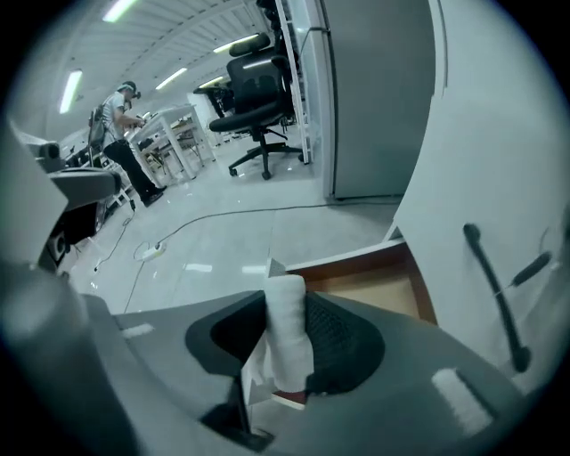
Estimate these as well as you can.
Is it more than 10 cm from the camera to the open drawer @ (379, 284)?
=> Yes
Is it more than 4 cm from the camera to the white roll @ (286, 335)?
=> Yes
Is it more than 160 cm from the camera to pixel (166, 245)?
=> No
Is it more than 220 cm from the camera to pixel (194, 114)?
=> No
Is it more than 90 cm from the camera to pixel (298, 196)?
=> No
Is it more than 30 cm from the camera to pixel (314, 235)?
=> Yes
